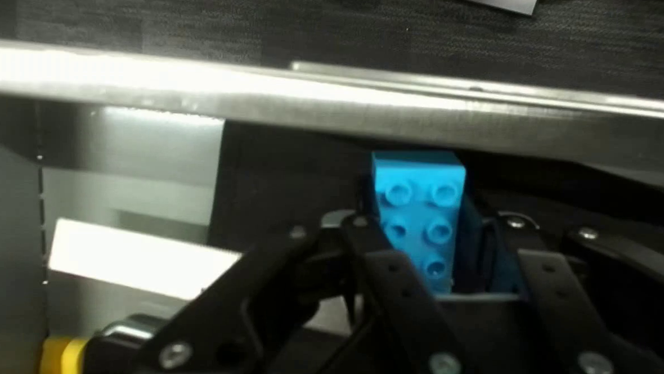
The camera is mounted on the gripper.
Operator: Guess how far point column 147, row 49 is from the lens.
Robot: about 96.3 centimetres
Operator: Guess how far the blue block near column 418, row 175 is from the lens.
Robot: about 14.3 centimetres
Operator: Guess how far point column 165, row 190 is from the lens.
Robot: about 23.3 centimetres
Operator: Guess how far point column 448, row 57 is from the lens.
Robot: about 88.2 centimetres
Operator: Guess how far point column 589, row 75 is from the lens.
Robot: about 85.2 centimetres
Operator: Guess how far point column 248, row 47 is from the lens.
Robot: about 93.3 centimetres
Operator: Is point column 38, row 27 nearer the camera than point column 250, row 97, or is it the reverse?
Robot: point column 250, row 97
